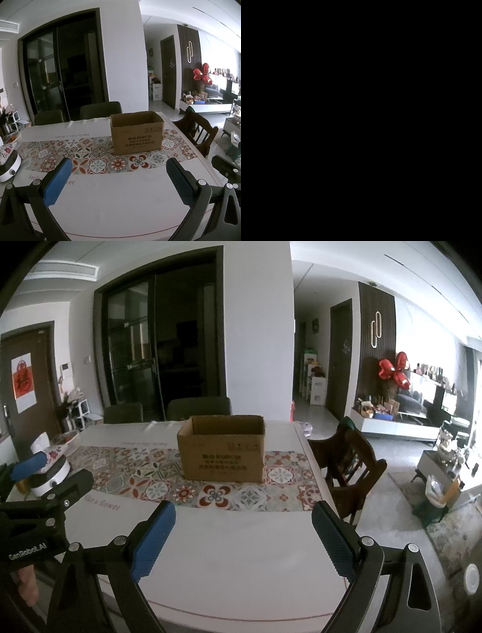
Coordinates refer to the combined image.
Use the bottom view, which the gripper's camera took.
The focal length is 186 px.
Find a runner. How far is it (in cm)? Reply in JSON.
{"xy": [150, 482], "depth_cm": 53.3}
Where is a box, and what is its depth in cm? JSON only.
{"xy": [223, 449], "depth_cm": 47.8}
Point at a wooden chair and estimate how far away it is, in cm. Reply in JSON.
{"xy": [350, 464], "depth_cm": 68.2}
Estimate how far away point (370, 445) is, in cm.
56.5
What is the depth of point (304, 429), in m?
1.99
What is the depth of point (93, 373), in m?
1.53
